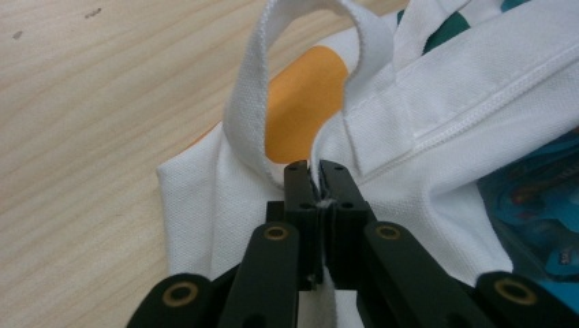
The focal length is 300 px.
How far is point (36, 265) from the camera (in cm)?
10.9
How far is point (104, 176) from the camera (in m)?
0.12
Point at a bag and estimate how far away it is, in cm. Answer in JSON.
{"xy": [434, 115], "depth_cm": 13.0}
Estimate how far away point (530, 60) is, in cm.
12.4
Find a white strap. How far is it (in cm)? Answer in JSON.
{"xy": [243, 115], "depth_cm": 9.7}
